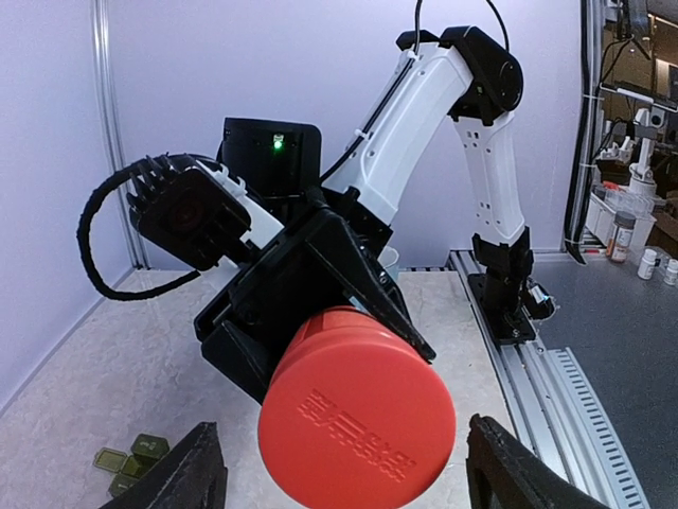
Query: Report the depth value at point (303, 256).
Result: Approx. 18.1 cm.
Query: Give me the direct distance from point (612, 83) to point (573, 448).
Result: Approx. 66.9 cm.
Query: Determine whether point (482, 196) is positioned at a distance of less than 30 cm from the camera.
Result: No.
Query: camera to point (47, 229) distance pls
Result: Approx. 53.8 cm.
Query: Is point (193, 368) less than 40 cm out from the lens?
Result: No.
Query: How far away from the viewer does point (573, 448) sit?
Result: Approx. 32.6 cm.
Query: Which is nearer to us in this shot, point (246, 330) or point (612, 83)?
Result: Point (246, 330).
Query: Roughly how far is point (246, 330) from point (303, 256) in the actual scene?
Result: Approx. 4.8 cm.
